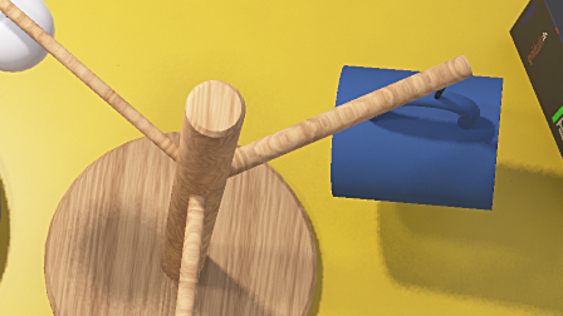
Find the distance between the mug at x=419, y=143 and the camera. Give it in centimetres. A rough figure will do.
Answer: 90 centimeters
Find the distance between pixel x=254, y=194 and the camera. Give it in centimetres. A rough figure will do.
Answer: 101 centimeters
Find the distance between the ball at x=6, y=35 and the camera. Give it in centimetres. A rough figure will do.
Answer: 80 centimeters
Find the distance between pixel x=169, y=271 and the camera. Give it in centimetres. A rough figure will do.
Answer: 98 centimeters
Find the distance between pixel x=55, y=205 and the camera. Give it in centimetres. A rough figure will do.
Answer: 101 centimeters
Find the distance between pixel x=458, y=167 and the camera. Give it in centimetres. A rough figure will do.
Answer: 90 centimeters
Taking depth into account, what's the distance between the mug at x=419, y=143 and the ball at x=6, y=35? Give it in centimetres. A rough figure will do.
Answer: 23 centimeters
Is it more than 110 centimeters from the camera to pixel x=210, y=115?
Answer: no
